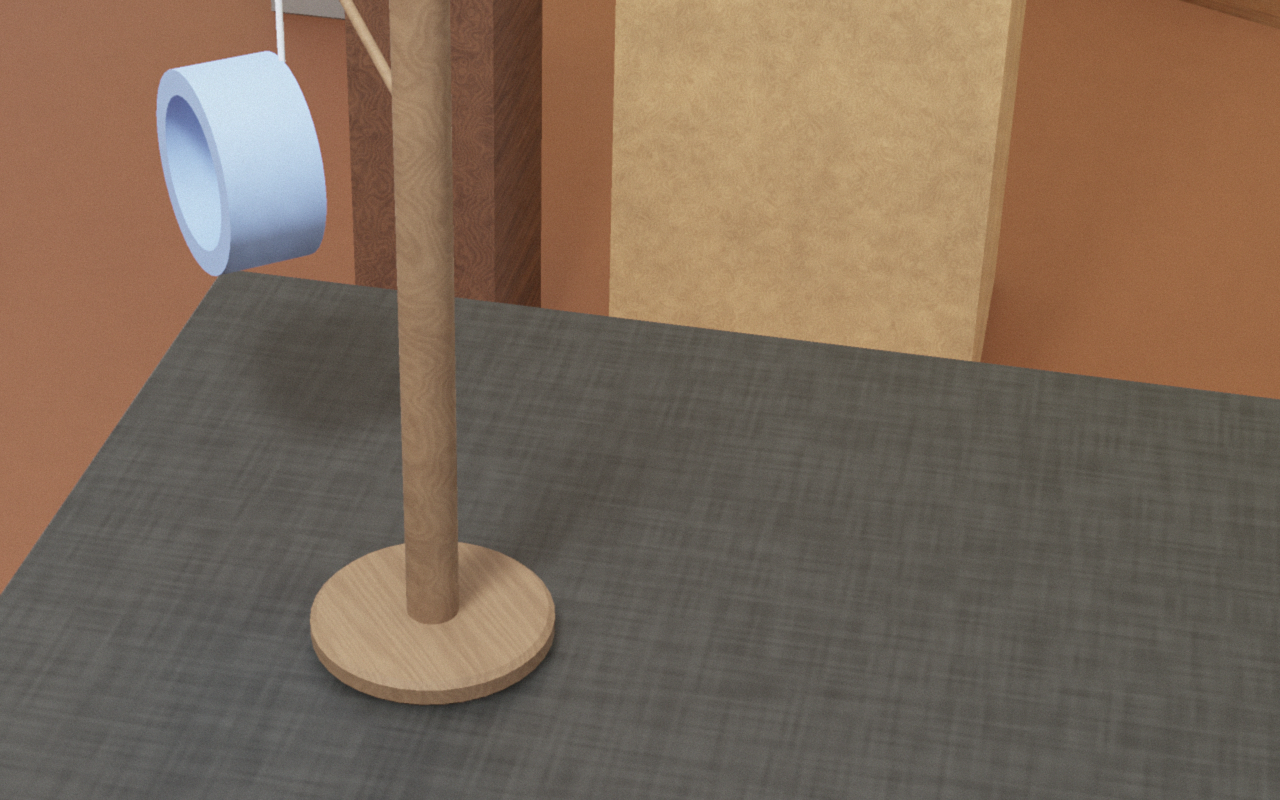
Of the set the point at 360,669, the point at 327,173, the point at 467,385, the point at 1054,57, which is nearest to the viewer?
the point at 360,669

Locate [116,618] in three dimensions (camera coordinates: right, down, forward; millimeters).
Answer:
(-250, 104, 1235)

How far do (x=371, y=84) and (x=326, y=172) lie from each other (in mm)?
730

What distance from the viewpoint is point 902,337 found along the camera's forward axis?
2.410 meters

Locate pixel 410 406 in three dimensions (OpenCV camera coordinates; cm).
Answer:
(-10.2, 0.3, 115.2)

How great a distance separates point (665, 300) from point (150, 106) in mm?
1025

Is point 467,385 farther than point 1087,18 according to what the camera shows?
No

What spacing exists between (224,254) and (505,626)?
22.0 centimetres

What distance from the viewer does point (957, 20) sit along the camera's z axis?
2.233m

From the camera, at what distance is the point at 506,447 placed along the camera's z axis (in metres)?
1.368

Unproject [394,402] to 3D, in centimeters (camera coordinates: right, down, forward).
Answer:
(-13.3, 0.1, 140.2)

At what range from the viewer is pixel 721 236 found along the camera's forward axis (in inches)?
94.13

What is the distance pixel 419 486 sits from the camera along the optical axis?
46.19 inches

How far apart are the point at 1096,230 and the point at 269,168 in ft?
6.308

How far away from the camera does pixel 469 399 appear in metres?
1.406

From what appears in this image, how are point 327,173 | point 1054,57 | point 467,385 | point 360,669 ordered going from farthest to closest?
point 1054,57
point 327,173
point 467,385
point 360,669

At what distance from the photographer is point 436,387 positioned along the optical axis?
1145mm

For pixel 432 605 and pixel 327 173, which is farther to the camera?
pixel 327 173

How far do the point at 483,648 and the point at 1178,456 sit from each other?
1.341 feet

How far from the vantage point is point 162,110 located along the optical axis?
126.1 centimetres

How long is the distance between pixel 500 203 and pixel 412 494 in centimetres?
125.8

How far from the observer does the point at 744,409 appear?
140.5 centimetres
